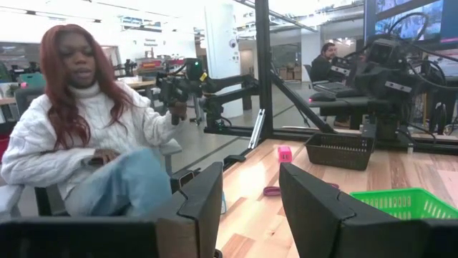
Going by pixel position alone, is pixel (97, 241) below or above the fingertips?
Below
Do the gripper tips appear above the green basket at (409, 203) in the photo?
Yes
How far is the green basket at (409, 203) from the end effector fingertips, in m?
Roughly 0.385 meters
